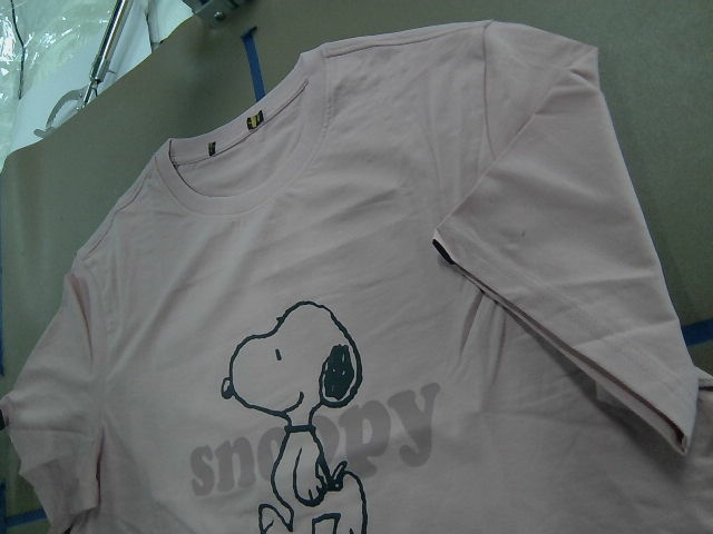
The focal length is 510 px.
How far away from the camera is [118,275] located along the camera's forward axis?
478 millimetres

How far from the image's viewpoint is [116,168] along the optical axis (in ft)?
1.68

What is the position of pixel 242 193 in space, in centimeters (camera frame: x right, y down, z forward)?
(-9.4, -5.9, 42.1)

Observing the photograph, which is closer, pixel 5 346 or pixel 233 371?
pixel 233 371

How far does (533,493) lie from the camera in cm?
27.3

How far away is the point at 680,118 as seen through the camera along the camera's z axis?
0.27m

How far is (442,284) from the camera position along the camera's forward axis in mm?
321

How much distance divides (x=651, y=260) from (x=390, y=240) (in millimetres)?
153

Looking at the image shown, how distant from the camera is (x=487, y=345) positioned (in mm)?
299

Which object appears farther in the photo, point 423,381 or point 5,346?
point 5,346

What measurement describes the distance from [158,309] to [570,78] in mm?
359

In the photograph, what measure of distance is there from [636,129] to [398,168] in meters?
0.14

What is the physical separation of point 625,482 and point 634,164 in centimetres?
16.6

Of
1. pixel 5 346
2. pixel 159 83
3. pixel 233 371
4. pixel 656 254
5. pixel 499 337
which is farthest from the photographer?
pixel 5 346

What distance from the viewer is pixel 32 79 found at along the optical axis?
83.2 centimetres

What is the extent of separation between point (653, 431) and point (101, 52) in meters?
0.76

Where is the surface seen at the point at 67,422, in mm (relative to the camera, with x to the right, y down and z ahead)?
(-266, 144, 471)

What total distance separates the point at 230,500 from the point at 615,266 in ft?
0.98

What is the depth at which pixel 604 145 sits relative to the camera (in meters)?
0.29

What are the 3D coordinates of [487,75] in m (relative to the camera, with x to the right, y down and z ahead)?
(0.083, -0.123, 0.332)

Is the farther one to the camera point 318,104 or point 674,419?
point 318,104

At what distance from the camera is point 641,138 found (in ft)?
0.92

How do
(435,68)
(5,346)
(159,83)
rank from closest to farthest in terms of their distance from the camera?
1. (435,68)
2. (159,83)
3. (5,346)
